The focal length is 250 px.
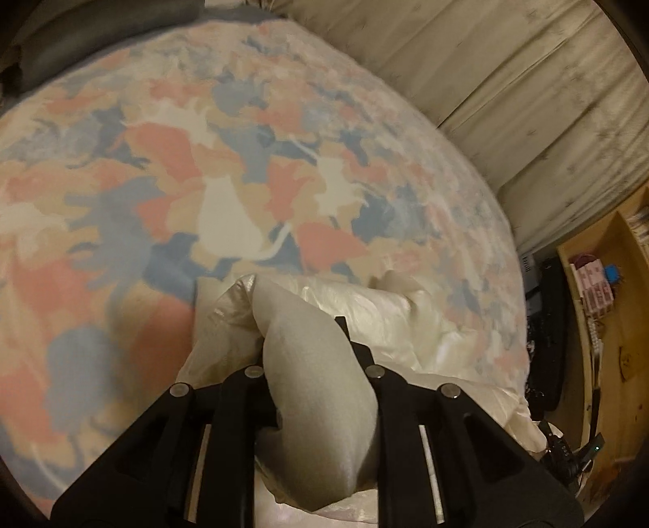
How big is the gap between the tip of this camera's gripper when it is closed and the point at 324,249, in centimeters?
25.7

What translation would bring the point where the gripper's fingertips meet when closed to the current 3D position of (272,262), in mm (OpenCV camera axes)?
(-66, -29, 191)

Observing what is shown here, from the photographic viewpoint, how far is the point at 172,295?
0.764 feet

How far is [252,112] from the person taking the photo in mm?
417

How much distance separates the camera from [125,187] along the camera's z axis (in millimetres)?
237

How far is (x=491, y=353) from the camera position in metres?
0.546

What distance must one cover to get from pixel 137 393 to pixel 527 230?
177.8 centimetres

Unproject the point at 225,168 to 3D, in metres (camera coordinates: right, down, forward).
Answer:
(-0.148, -0.136, 0.339)

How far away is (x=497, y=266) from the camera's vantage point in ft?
2.575

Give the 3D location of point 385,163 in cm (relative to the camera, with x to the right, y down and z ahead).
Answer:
(15.9, -24.2, 58.8)

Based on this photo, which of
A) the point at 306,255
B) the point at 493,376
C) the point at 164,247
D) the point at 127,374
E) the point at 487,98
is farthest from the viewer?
the point at 487,98

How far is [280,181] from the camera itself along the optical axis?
1.277 ft

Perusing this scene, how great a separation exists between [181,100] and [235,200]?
0.252m

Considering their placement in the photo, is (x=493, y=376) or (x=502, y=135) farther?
(x=502, y=135)

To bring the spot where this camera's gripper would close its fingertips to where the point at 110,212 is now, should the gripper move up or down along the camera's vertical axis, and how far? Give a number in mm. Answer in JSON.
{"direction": "up", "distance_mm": 90}

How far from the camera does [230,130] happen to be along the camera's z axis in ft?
1.218

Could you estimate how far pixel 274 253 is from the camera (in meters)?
0.330

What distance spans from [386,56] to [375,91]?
0.462 m

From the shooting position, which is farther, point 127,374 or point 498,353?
point 498,353

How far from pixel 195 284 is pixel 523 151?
1.672 m

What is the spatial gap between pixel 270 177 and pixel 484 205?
100.8 centimetres

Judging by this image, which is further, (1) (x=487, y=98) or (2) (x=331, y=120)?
(1) (x=487, y=98)

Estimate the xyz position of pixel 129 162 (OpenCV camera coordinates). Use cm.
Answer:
(-27.0, -13.4, 25.0)

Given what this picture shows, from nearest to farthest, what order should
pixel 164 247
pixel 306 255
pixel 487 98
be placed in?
pixel 164 247 < pixel 306 255 < pixel 487 98

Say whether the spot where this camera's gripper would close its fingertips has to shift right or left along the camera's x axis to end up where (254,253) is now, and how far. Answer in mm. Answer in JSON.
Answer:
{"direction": "left", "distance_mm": 88}

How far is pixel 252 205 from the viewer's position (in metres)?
0.341

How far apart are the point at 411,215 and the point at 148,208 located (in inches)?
20.88
